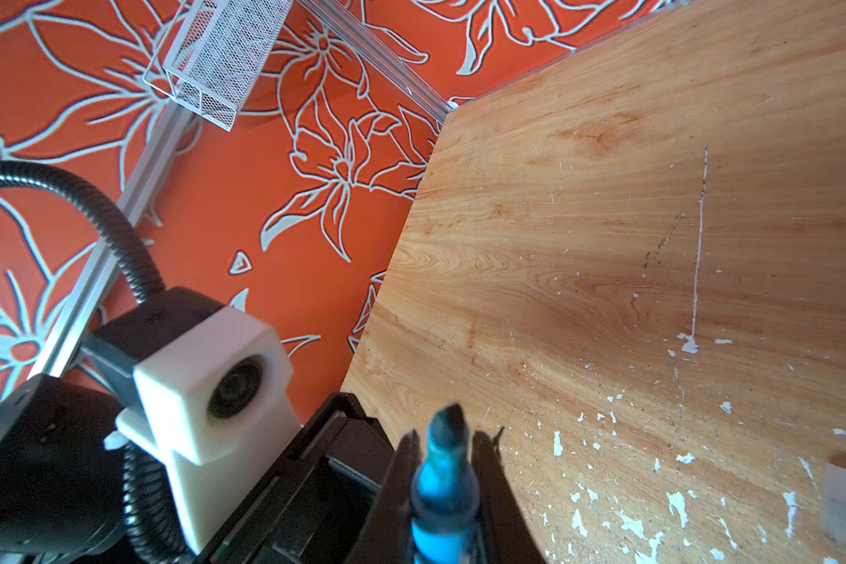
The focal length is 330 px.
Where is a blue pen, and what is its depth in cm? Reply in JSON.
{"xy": [444, 485], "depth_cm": 6.4}
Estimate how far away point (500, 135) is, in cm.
56.7
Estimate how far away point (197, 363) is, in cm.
8.8
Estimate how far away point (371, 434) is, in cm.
15.2
